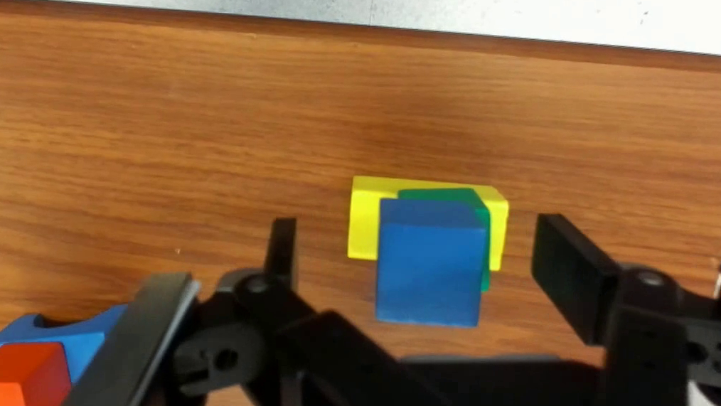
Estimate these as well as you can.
In camera coordinates, point column 335, row 283 has a depth of 246 mm.
From the camera's viewpoint, the farther of the blue block at column 428, row 268 and point column 172, row 175 is point column 172, row 175.
Of point column 393, row 224 and point column 266, row 176, the one in front from the camera's view is point column 393, row 224.
The estimated depth of point column 509, row 197 from the camera is 233 mm.
